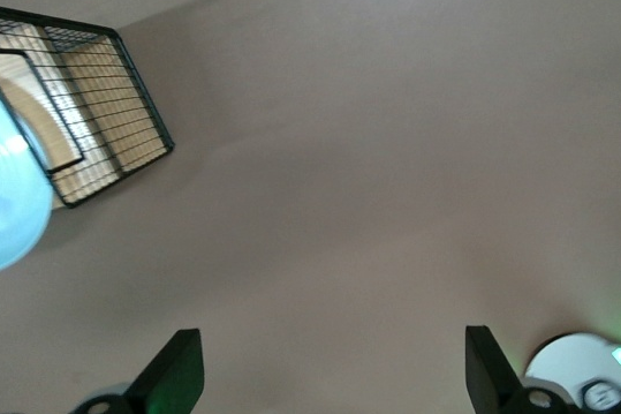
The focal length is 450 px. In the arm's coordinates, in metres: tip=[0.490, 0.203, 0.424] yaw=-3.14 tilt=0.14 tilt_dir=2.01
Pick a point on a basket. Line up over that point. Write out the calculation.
Basket: at (101, 118)
Spot straight below the gripper: (332, 138)
Gap right in the image ≈ -0.231 m
Gap up in the image ≈ 0.046 m
Image right, in the arm's axes = (cos(yaw), sin(yaw)) = (cos(-3.14), sin(-3.14)) = (-1.000, -0.002)
Image up, in the arm's axes = (-sin(yaw), cos(yaw)) = (0.002, -1.000)
Move = gap right * image right + gap up * image up = -0.231 * (-1.000, -0.002) + 0.046 * (0.002, -1.000) = (0.231, -0.046) m
New position = tip + move = (0.490, 0.203) + (0.231, -0.046) = (0.721, 0.157) m
Length of the move = sqrt(0.231^2 + (-0.046)^2) = 0.236 m
Lined up already (within 0.02 m)? 0.236 >= 0.02, so no
